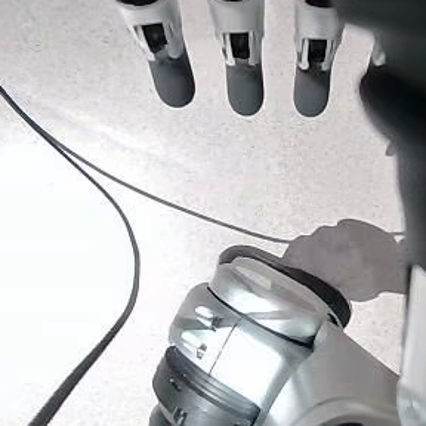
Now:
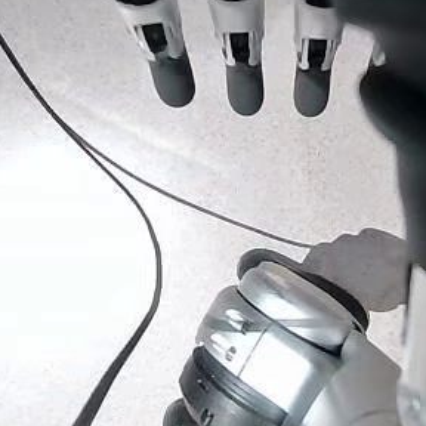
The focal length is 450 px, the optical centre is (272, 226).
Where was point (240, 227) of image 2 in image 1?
[218, 224]
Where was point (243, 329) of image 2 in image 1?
[213, 325]
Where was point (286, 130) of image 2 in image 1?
[260, 124]
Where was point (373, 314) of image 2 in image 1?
[355, 305]
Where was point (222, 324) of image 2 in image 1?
[192, 322]
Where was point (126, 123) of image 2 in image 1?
[96, 123]
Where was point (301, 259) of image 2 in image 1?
[280, 254]
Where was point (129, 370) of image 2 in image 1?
[110, 374]
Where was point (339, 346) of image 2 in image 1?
[311, 338]
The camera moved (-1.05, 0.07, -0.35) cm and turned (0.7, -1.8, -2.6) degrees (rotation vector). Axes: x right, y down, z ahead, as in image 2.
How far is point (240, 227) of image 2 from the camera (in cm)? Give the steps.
Same point in image 1: (218, 224)
Lens distortion: small
Without the rotation = (218, 224) rotated by (-0.7, 1.8, 2.6) degrees = (232, 227)
Parallax in x = 232 - 240 = -8 px, too small to triangulate
Depth ≈ 64.7 cm
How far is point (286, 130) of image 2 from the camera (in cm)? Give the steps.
Same point in image 1: (260, 124)
Lens distortion: small
Without the rotation = (260, 124) rotated by (-0.7, 1.8, 2.6) degrees = (279, 130)
Parallax in x = 279 - 286 = -7 px, too small to triangulate
Depth ≈ 65.9 cm
